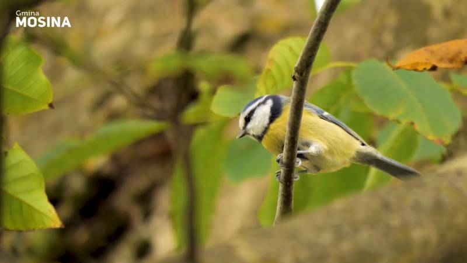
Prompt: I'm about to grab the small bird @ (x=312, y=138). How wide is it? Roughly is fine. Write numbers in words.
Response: Forty-three millimetres.

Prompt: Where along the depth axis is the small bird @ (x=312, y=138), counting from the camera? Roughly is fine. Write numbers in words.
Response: Five hundred eighty-five millimetres.

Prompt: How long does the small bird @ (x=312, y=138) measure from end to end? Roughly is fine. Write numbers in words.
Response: One hundred ten millimetres.

